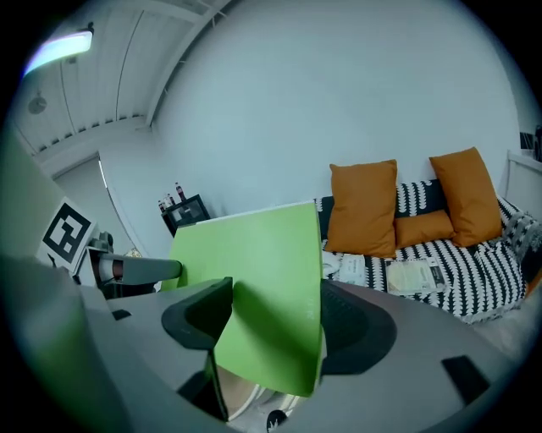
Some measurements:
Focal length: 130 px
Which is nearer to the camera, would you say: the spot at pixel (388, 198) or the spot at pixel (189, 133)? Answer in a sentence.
For the spot at pixel (388, 198) versus the spot at pixel (189, 133), closer to the camera is the spot at pixel (388, 198).

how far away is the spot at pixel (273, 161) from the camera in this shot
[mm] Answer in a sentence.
Seen from the camera, the spot at pixel (273, 161) lies at a depth of 934mm.

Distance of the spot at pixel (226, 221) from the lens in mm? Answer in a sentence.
The spot at pixel (226, 221) appears at a camera distance of 119mm.

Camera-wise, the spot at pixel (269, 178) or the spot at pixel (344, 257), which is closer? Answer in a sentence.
In the comparison between the spot at pixel (269, 178) and the spot at pixel (344, 257), the closer to the camera is the spot at pixel (344, 257).

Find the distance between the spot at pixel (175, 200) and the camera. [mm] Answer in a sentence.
Along the camera's viewing axis, the spot at pixel (175, 200) is 1261mm out.

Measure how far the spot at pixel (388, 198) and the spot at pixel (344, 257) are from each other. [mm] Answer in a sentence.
The actual distance between the spot at pixel (388, 198) and the spot at pixel (344, 257) is close to 376mm.

